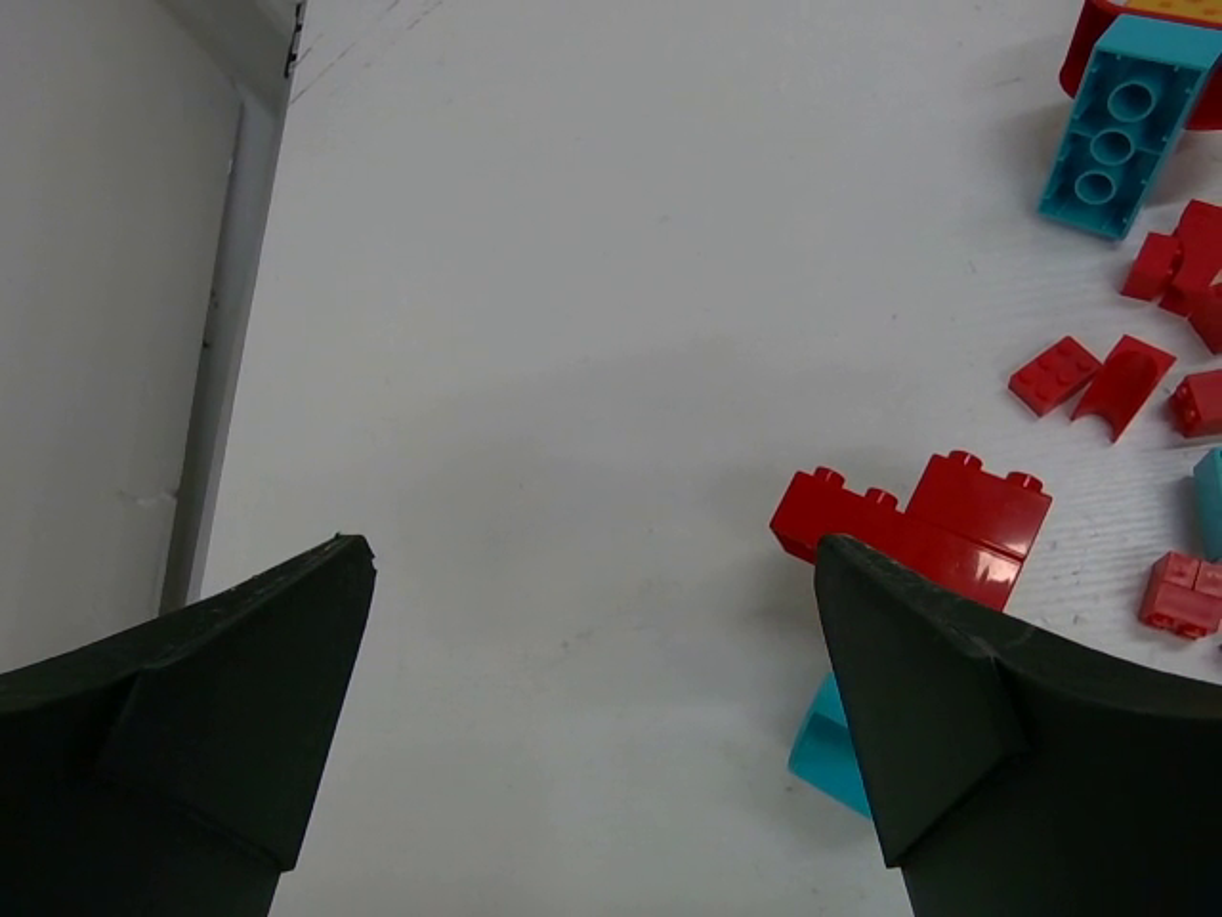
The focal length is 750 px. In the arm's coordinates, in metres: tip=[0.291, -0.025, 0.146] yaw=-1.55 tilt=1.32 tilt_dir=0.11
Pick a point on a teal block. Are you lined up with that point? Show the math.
Teal block: at (1152, 65)
Where the gripper would land if it went straight down: (734, 658)
Offset right in the picture ≈ 0.153 m
Offset up in the picture ≈ 0.153 m
Picture right, in the arm's axes = (cos(yaw), sin(yaw)) = (cos(-1.55), sin(-1.55)) = (0.021, -1.000)
Picture up, in the arm's axes = (-sin(yaw), cos(yaw)) = (1.000, 0.021)
Move = offset right · picture right + offset up · picture up = 0.153 · (0.021, -1.000) + 0.153 · (1.000, 0.021) = (0.156, -0.150) m
Goal = tip + move = (0.291, -0.025) + (0.156, -0.150) = (0.447, -0.175) m
Distance to move = √(0.156² + (-0.150)²) = 0.216 m
Lined up (within 0.02 m)? 0.216 ≥ 0.02, so no
